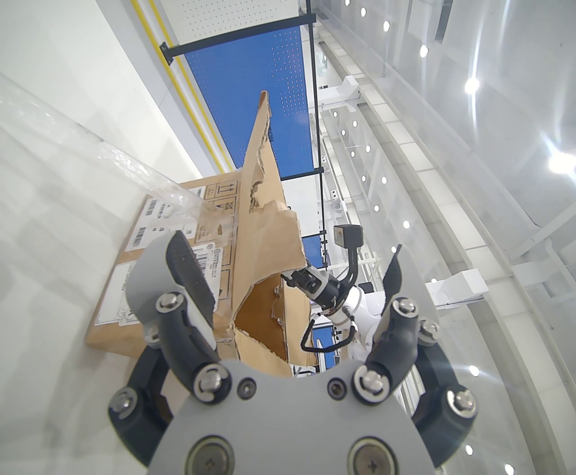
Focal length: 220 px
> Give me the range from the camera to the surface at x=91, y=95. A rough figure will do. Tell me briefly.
The range from the camera to the surface at x=91, y=95 is 10 inches.
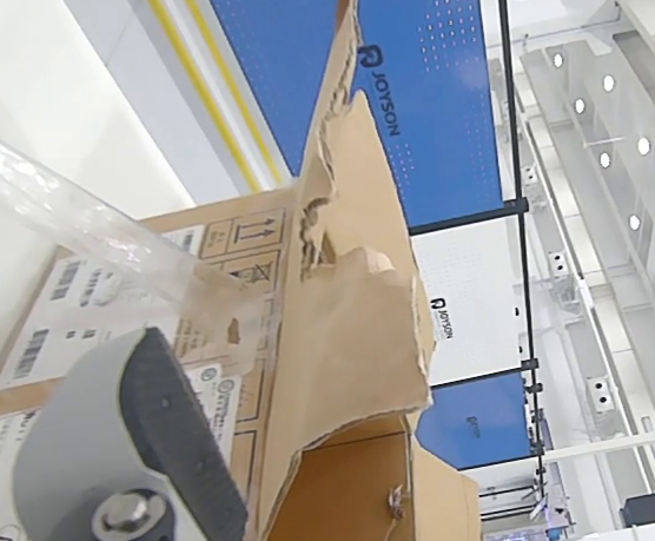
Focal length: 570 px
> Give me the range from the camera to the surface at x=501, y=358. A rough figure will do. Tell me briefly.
The range from the camera to the surface at x=501, y=358 is 145 inches.
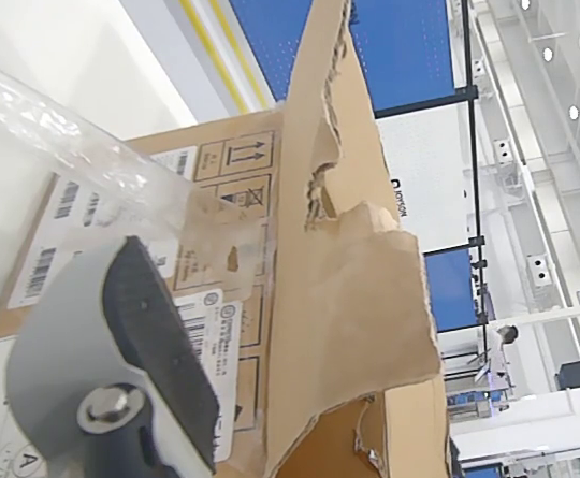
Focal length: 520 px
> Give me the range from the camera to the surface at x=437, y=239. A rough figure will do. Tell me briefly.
The range from the camera to the surface at x=437, y=239 is 146 inches.
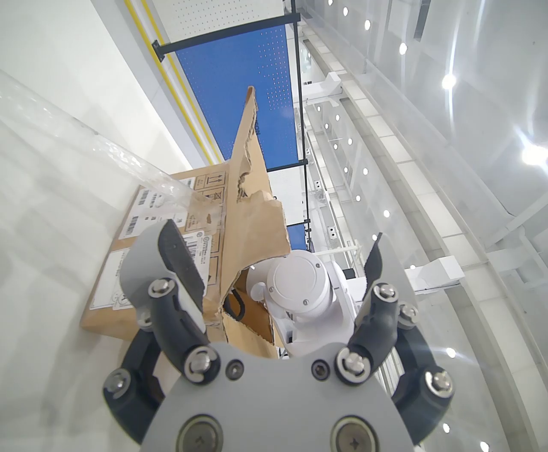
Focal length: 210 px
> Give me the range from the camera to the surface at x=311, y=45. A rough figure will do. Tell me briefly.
The range from the camera to the surface at x=311, y=45 is 330 inches.
